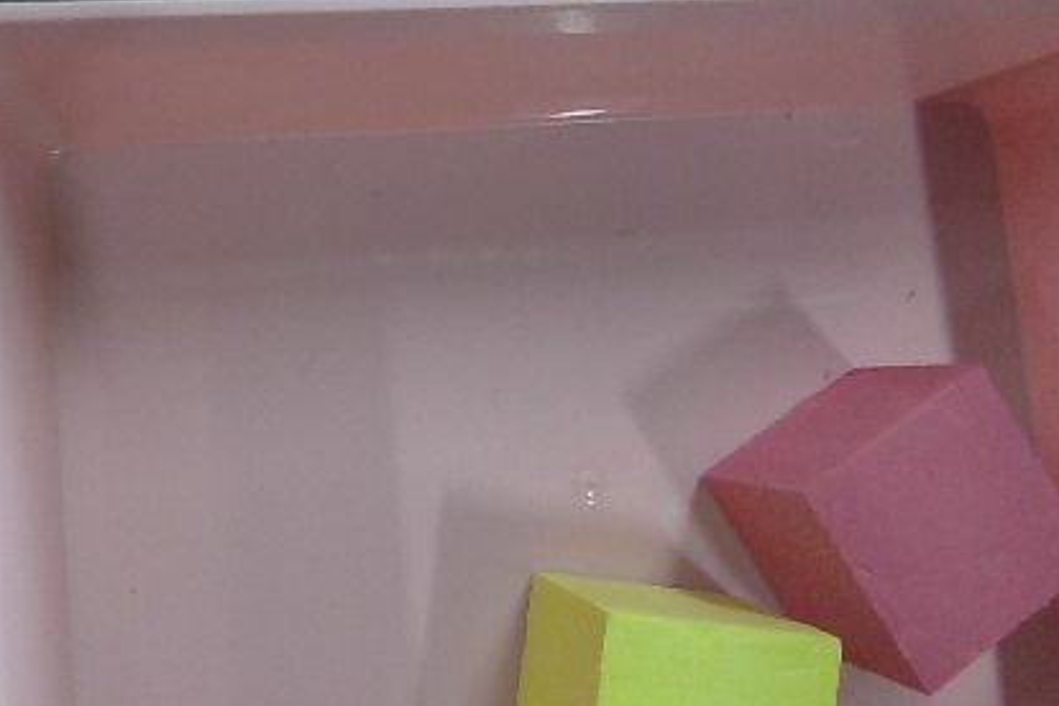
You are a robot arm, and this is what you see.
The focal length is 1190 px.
In this image, is the red block narrower than 50 millimeters?
A. Yes B. No
B
